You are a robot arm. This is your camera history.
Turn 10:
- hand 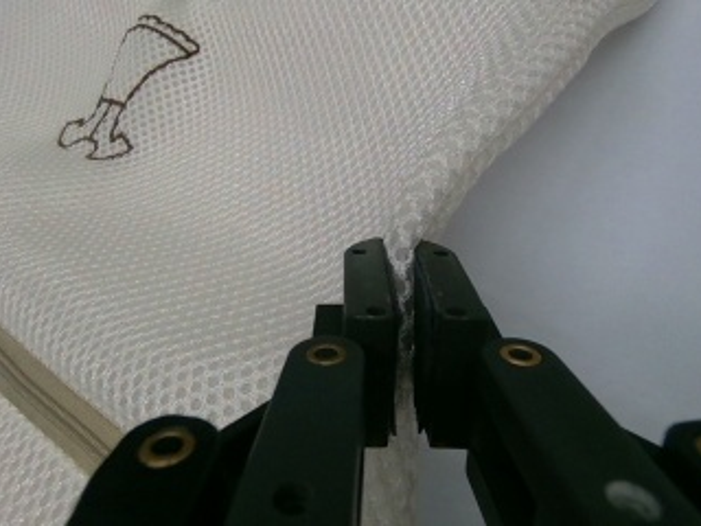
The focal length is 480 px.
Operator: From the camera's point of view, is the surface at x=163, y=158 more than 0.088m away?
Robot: yes
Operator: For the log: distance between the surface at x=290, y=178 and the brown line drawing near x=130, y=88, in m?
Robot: 0.097
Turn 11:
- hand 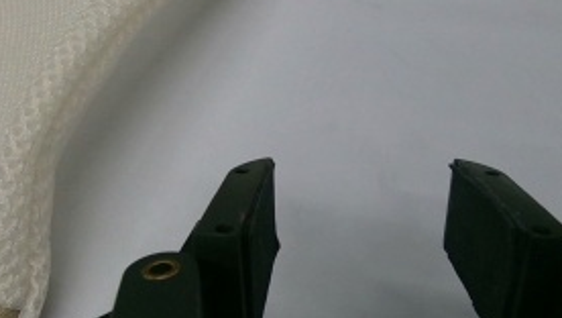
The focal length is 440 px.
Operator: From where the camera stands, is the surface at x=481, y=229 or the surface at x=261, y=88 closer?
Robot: surface at x=481, y=229
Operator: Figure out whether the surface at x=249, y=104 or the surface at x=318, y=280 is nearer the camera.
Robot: surface at x=318, y=280
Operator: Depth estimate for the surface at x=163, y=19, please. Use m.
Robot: 0.218
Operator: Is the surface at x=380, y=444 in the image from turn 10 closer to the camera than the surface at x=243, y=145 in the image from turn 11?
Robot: yes
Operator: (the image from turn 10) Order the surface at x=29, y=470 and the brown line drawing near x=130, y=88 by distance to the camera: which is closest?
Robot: surface at x=29, y=470
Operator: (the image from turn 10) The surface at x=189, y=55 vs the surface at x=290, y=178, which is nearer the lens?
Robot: surface at x=290, y=178
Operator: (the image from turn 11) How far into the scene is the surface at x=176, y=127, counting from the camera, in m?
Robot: 0.177
